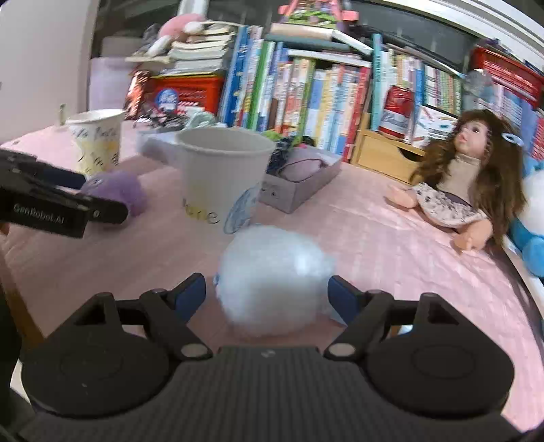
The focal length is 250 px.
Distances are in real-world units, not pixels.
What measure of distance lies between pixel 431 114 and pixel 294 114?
12.96 inches

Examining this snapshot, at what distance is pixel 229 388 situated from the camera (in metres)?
0.043

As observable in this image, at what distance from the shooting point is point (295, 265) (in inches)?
5.21

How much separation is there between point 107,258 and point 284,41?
23.51 inches

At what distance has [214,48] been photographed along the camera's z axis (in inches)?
20.99

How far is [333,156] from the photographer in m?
0.448

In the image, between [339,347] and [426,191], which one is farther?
[426,191]

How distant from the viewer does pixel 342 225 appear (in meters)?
0.281

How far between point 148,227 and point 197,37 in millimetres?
645

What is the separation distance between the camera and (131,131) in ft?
1.660

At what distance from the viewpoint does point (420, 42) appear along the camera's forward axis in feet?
1.798

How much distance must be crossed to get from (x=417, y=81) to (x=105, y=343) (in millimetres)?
659

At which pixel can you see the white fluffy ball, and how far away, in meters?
[275, 275], 0.127 meters

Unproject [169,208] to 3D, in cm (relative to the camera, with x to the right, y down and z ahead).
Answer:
(-10.2, -0.8, 24.6)

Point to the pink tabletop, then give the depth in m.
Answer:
(391, 258), 0.238 m

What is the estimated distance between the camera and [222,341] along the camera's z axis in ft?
0.408

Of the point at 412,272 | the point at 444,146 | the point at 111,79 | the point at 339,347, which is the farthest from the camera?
the point at 111,79

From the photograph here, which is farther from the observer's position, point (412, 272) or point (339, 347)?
point (412, 272)

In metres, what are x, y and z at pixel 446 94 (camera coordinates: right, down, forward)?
(0.412, -0.286, 0.433)
